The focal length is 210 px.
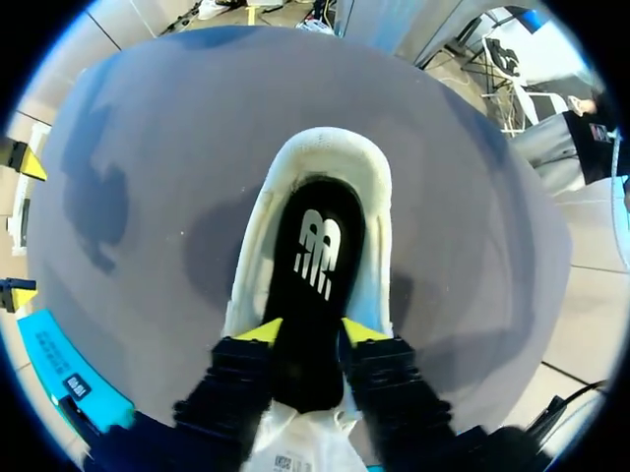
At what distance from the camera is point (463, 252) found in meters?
0.196

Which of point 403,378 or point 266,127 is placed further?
point 266,127

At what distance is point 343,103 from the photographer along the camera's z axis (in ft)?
0.600

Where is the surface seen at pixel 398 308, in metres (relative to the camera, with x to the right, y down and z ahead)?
(0.085, 0.068, 0.190)

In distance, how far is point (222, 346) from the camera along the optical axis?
0.078 meters

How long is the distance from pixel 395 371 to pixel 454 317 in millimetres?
193

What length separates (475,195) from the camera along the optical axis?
0.196 meters

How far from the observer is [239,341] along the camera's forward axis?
0.274 feet

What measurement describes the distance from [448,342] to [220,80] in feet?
1.383

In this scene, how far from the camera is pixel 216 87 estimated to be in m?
0.172

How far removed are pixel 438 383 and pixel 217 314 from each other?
0.967ft

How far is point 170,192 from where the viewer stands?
172mm

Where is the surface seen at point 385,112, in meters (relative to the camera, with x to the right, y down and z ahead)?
(0.078, -0.140, 0.186)

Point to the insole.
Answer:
(317, 252)

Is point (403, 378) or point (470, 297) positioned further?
point (470, 297)

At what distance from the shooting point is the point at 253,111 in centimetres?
17.7

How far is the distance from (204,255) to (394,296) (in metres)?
0.187

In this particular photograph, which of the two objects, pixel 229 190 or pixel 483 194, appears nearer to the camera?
pixel 229 190
